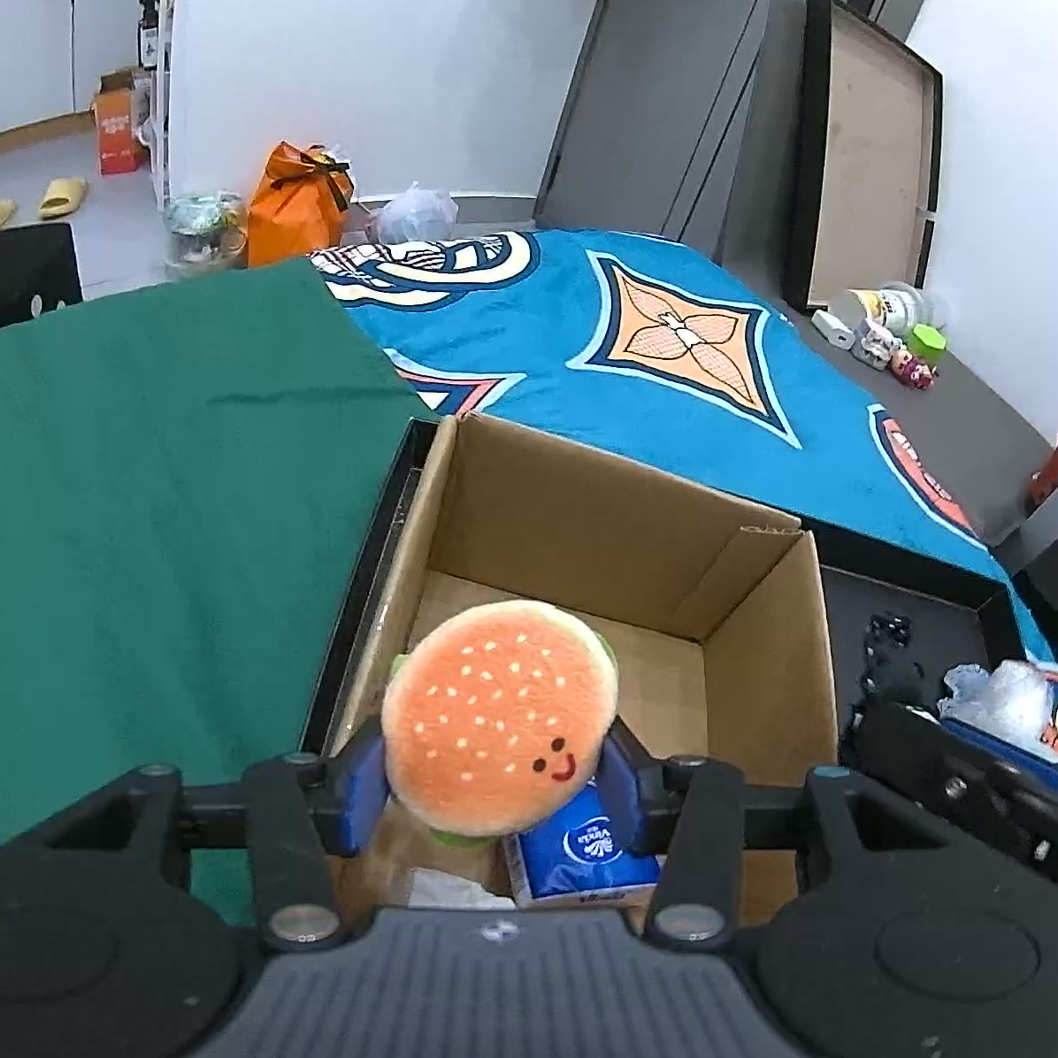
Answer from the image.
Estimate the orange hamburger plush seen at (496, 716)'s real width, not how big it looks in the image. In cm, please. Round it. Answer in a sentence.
To fit around the orange hamburger plush seen at (496, 716), the fingers should spread 5 cm.
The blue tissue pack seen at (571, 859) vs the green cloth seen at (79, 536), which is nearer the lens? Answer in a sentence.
Out of the blue tissue pack seen at (571, 859) and the green cloth seen at (79, 536), closest to the camera is the blue tissue pack.
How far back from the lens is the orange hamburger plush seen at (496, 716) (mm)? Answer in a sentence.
The depth of the orange hamburger plush seen at (496, 716) is 128 mm.
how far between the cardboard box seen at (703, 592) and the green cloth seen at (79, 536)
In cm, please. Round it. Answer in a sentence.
Measured point to point, the cardboard box seen at (703, 592) and the green cloth seen at (79, 536) are 31 cm apart.
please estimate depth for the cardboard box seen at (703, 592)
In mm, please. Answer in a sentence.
The distance from the camera to the cardboard box seen at (703, 592) is 285 mm.
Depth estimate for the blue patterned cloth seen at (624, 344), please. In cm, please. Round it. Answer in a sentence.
Looking through the camera, the blue patterned cloth seen at (624, 344) is about 48 cm away.
